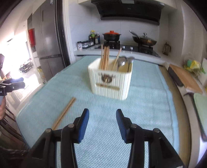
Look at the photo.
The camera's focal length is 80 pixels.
(1) Could you tell me how far apart the holder at column 110, row 80 and the loose chopsticks at column 64, row 113 really are? (Unit: inches) Return JSON.
Solution: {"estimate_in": 8.6}
(2) Which is farther from the spot the photo was taken from, the point at column 81, row 34 or the loose chopsticks at column 64, row 113? Return JSON.
Solution: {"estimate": "point at column 81, row 34"}
(3) Out of the point at column 141, row 53 and the holder at column 110, row 80, which one is the farther away? Return JSON.
Solution: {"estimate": "point at column 141, row 53"}
(4) From where the camera sits, does the point at column 154, row 106 lie nearer than the point at column 97, row 66? Return JSON.
Solution: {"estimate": true}
(5) how far is the point at column 50, row 118 from the point at column 154, row 106 in real life
(Unit: inches) Return JSON.
Solution: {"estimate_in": 16.7}
(6) farther from camera: the point at column 85, row 94 than the point at column 50, row 118? Return JSON.
Solution: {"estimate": true}
(7) Report the point-to-point distance between the point at column 141, row 53 and the point at column 97, row 66. (Unit: inches) Return JSON.
Solution: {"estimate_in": 22.8}
